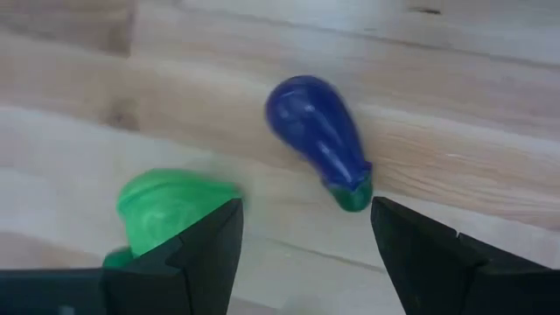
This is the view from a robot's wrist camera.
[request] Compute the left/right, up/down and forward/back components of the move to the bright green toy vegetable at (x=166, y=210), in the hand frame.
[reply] Move 6.3 centimeters left, 1.2 centimeters down and 1.7 centimeters forward.
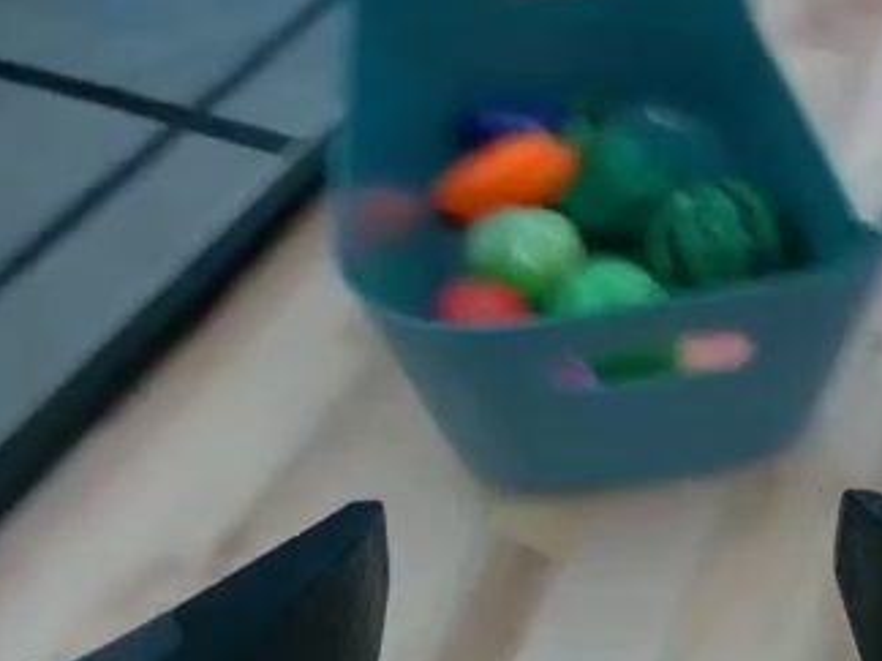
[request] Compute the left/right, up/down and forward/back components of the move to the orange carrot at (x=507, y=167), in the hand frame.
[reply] Move 2.0 centimeters left, 0.7 centimeters up and 34.7 centimeters forward.
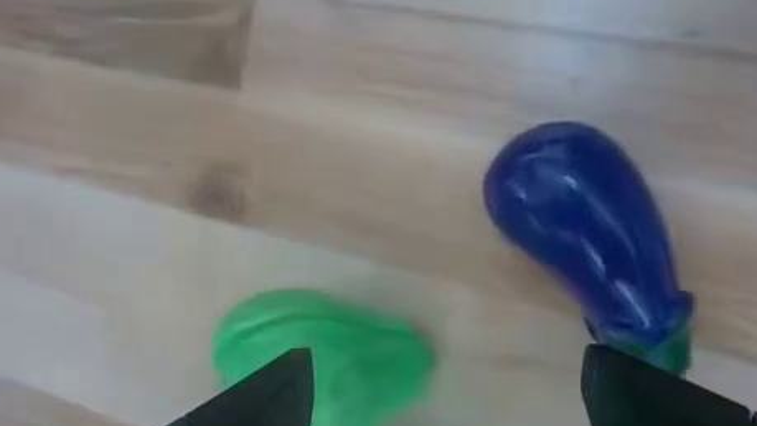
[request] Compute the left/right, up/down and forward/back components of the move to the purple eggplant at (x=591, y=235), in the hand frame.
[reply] Move 3.4 centimeters right, 2.1 centimeters up and 2.4 centimeters forward.
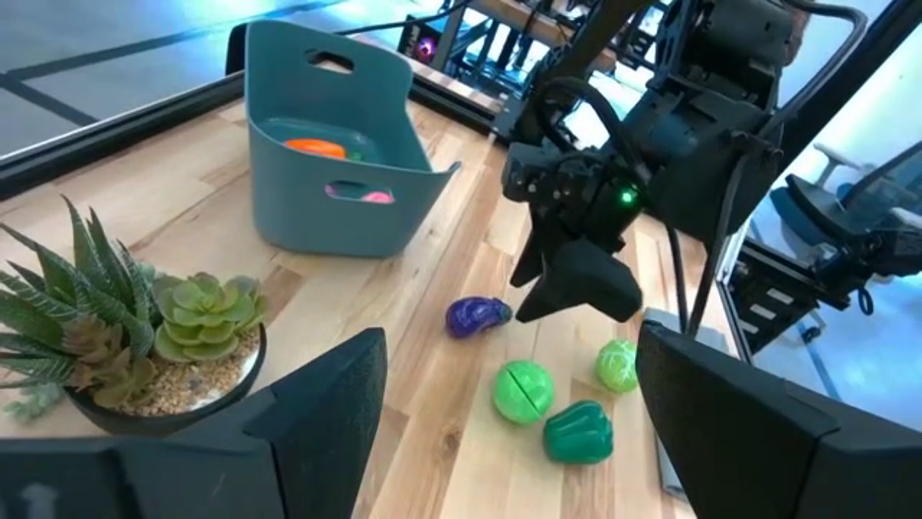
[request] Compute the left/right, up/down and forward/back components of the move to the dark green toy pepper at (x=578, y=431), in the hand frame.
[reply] Move 7.8 centimeters right, 19.4 centimeters down and 20.4 centimeters forward.
